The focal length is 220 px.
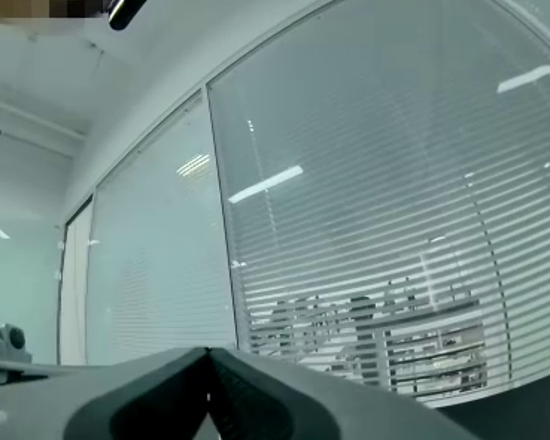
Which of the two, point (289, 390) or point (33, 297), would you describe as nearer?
point (289, 390)

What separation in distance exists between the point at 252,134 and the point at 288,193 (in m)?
0.30

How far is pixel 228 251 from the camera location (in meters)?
0.74

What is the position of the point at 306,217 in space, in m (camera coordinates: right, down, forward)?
(0.091, -0.009, 0.669)

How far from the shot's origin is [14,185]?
142.2cm

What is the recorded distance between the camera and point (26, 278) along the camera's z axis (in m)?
1.30

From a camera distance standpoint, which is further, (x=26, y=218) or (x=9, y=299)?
(x=26, y=218)

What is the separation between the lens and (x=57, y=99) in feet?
5.32

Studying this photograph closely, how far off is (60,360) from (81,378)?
2596 mm

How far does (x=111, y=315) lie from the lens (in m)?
0.96

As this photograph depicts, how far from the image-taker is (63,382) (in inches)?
1.60

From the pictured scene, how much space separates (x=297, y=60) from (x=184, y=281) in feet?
3.30

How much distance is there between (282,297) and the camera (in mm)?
629

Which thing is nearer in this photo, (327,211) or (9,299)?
(327,211)

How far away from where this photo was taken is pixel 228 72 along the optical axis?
3.353 feet

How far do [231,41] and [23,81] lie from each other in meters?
2.44

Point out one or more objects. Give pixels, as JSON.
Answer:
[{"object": "blinds", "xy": [449, 302]}]

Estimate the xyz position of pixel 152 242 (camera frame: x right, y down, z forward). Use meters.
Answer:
(-0.575, 0.105, 0.952)
